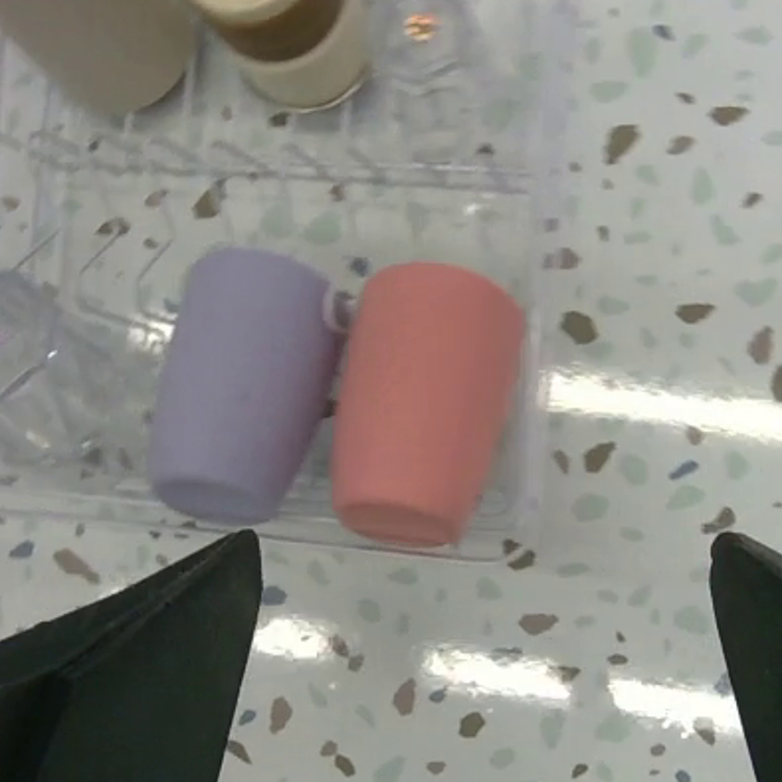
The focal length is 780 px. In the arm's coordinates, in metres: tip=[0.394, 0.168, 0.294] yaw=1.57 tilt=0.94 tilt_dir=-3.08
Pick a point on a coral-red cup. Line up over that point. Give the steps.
Coral-red cup: pixel (422, 394)
Spot straight below the gripper: (529, 522)
Offset right in the image ≈ -0.038 m
Offset up in the image ≈ 0.053 m
Image right, in the arm's axes = (cos(yaw), sin(yaw)) = (cos(1.57), sin(1.57)) = (0.001, 1.000)
Image up, in the arm's axes = (-sin(yaw), cos(yaw)) = (-1.000, 0.001)
Move = offset right × image right + offset up × image up = -0.038 × (0.001, 1.000) + 0.053 × (-1.000, 0.001) = (-0.053, -0.038) m
Target = tip + move = (0.394, 0.168) + (-0.053, -0.038) = (0.341, 0.130) m
Length of the move = √((-0.053)² + (-0.038)²) = 0.065 m
Lined up before the move (within 0.02 m)? 0.065 ≥ 0.02, so no
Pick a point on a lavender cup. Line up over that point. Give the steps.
Lavender cup: pixel (244, 379)
Spot straight below the gripper: (529, 522)
Offset right in the image ≈ -0.112 m
Offset up in the image ≈ 0.060 m
Image right, in the arm's axes = (cos(yaw), sin(yaw)) = (cos(1.57), sin(1.57)) = (0.001, 1.000)
Image up, in the arm's axes = (-sin(yaw), cos(yaw)) = (-1.000, 0.001)
Move = offset right × image right + offset up × image up = -0.112 × (0.001, 1.000) + 0.060 × (-1.000, 0.001) = (-0.060, -0.112) m
Target = tip + move = (0.394, 0.168) + (-0.060, -0.112) = (0.334, 0.056) m
Length of the move = √((-0.060)² + (-0.112)²) = 0.127 m
Lined up before the move (within 0.02 m)? 0.127 ≥ 0.02, so no
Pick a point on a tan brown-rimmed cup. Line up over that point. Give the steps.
Tan brown-rimmed cup: pixel (288, 22)
Spot straight below the gripper: (529, 522)
Offset right in the image ≈ -0.100 m
Offset up in the image ≈ 0.216 m
Image right, in the arm's axes = (cos(yaw), sin(yaw)) = (cos(1.57), sin(1.57)) = (0.001, 1.000)
Image up, in the arm's axes = (-sin(yaw), cos(yaw)) = (-1.000, 0.001)
Move = offset right × image right + offset up × image up = -0.100 × (0.001, 1.000) + 0.216 × (-1.000, 0.001) = (-0.216, -0.100) m
Target = tip + move = (0.394, 0.168) + (-0.216, -0.100) = (0.178, 0.068) m
Length of the move = √((-0.216)² + (-0.100)²) = 0.238 m
Lined up before the move (within 0.02 m)? 0.238 ≥ 0.02, so no
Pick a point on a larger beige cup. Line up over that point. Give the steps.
Larger beige cup: pixel (80, 22)
Spot straight below the gripper: (529, 522)
Offset right in the image ≈ -0.201 m
Offset up in the image ≈ 0.228 m
Image right, in the arm's axes = (cos(yaw), sin(yaw)) = (cos(1.57), sin(1.57)) = (0.001, 1.000)
Image up, in the arm's axes = (-sin(yaw), cos(yaw)) = (-1.000, 0.001)
Move = offset right × image right + offset up × image up = -0.201 × (0.001, 1.000) + 0.228 × (-1.000, 0.001) = (-0.228, -0.201) m
Target = tip + move = (0.394, 0.168) + (-0.228, -0.201) = (0.166, -0.033) m
Length of the move = √((-0.228)² + (-0.201)²) = 0.304 m
Lined up before the move (within 0.02 m)? 0.304 ≥ 0.02, so no
